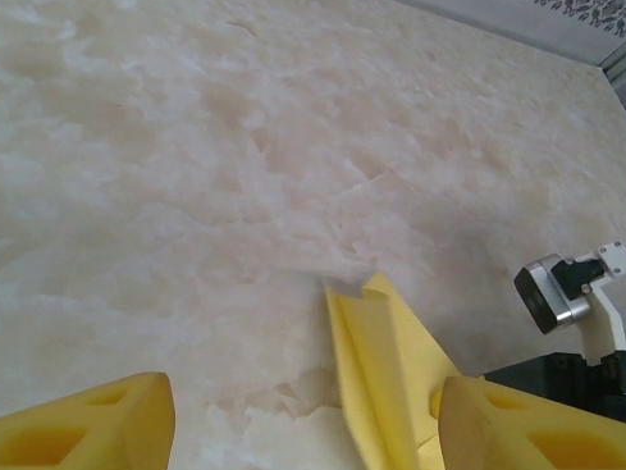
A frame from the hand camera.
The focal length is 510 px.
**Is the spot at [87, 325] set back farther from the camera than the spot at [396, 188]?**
no

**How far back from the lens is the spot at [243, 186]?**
The spot at [243, 186] is at a depth of 35.2 cm.

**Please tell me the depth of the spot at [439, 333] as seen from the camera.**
Along the camera's viewing axis, the spot at [439, 333] is 36.9 cm out.

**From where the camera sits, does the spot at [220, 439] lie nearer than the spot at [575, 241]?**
yes

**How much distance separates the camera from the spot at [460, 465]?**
The camera sees the spot at [460, 465] at a depth of 8.6 cm.

